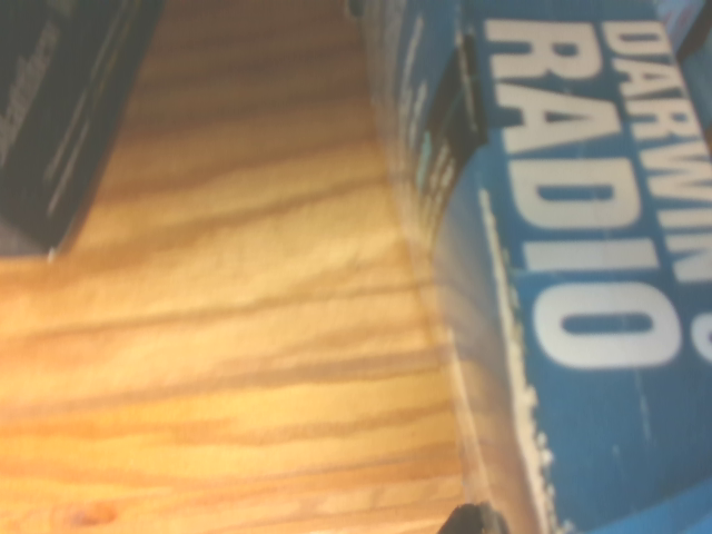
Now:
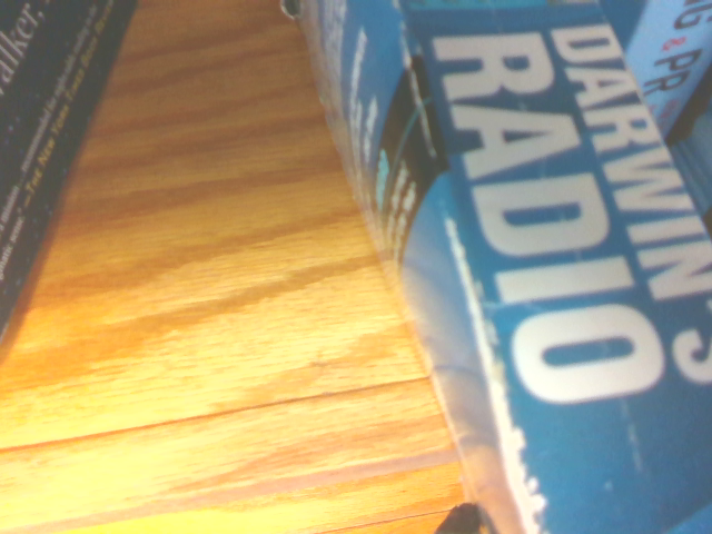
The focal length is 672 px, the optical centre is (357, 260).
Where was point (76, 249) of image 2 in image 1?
[136, 155]
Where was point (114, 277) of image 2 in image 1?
[170, 181]
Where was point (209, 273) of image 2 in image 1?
[257, 180]
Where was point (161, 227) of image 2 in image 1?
[214, 138]
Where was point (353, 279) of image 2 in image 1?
[388, 191]
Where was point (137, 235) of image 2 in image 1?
[191, 144]
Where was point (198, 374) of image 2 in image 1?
[247, 269]
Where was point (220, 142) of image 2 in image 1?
[268, 63]
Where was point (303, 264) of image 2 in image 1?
[342, 175]
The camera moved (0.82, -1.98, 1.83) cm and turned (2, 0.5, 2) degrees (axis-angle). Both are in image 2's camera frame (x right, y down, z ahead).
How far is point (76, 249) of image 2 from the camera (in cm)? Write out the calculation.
In image 1: (136, 155)
Lens distortion: small
Without the rotation = (136, 155) rotated by (-2, -0.5, -2) degrees = (127, 186)
Disparity in y = 186 - 249 = -63 px
Pixels from centre = 186 - 260 = -74 px
Depth = (focal length * move down - pixels from centre * move ahead) / disparity = (672 * (-1.98) - (-74) * 1.83) / (-63) = (-1330.56 - (-135.42)) / (-63) = -1195.14 / (-63) = 19.0 cm
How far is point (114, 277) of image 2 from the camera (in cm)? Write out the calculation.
In image 1: (170, 181)
Lens distortion: small
Without the rotation = (170, 181) rotated by (-2, -0.5, -2) degrees = (162, 211)
Disparity in y = 211 - 277 = -66 px
Pixels from centre = 211 - 260 = -49 px
Depth = (focal length * move down - pixels from centre * move ahead) / disparity = (672 * (-1.98) - (-49) * 1.83) / (-66) = (-1330.56 - (-89.67)) / (-66) = -1240.89 / (-66) = 18.8 cm
